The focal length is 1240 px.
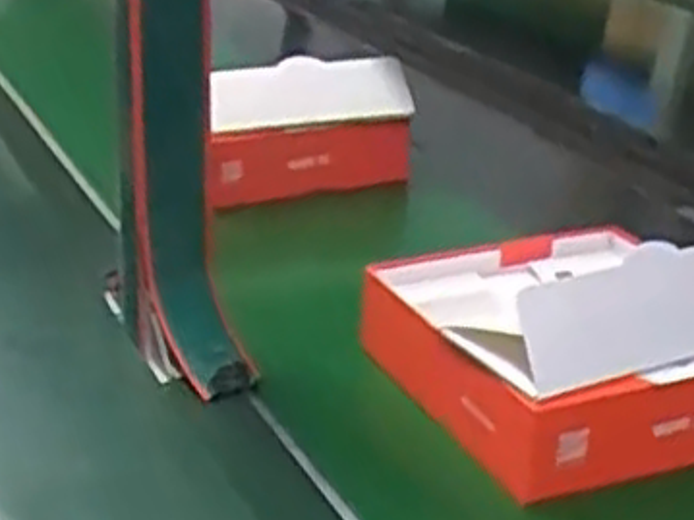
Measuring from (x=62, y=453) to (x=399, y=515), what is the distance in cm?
20.6

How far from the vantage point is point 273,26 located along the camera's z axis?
1865 mm

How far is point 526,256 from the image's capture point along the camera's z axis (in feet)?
2.58

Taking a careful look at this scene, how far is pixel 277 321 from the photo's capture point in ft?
3.08

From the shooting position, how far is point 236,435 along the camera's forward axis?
0.67 meters

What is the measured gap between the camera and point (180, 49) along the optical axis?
0.69 metres

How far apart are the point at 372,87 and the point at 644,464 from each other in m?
0.46

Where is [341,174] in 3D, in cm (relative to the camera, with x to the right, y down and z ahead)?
(-0.5, -6.9, 101.9)

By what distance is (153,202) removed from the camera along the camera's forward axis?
2.329 feet

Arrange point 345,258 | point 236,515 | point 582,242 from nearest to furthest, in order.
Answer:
point 236,515
point 582,242
point 345,258

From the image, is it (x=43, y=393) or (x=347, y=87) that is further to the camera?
(x=347, y=87)

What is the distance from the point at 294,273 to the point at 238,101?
0.14 meters

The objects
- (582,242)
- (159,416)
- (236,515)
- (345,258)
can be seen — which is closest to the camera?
(236,515)

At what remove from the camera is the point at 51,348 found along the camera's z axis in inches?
28.79

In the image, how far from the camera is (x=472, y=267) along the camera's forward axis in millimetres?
773

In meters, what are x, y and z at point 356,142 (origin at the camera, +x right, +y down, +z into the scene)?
(0.007, -0.096, 1.017)

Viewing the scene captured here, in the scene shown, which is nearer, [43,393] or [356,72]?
[43,393]

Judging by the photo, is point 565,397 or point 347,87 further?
point 347,87

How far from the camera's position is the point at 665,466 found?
2.112 feet

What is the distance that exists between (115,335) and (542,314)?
0.27 meters

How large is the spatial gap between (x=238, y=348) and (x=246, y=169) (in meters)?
0.29

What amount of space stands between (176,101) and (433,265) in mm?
186

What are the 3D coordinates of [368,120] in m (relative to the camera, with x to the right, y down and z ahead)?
(0.017, -0.113, 1.017)
